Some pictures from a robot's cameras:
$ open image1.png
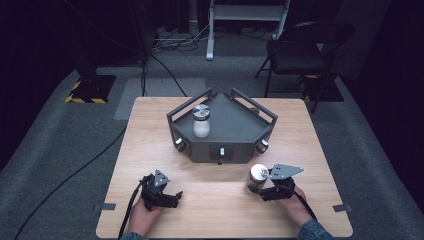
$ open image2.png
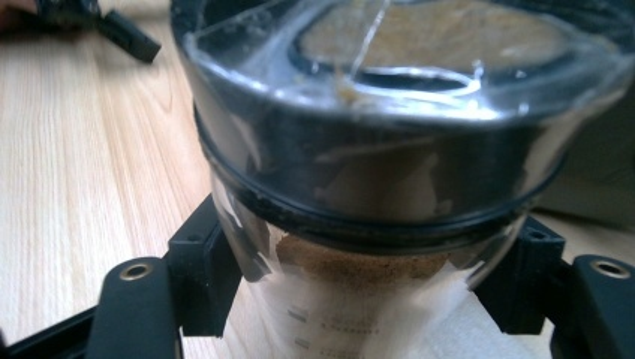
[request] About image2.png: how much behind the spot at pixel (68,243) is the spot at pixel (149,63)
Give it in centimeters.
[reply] roughly 10.0 cm
